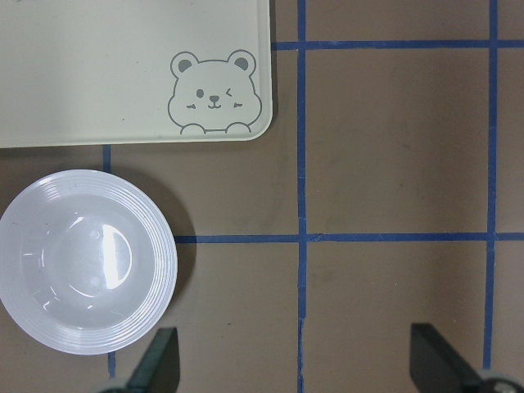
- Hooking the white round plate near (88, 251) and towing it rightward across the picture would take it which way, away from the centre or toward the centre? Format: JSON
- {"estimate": "toward the centre"}
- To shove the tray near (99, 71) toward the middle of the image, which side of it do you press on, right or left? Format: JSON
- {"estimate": "left"}
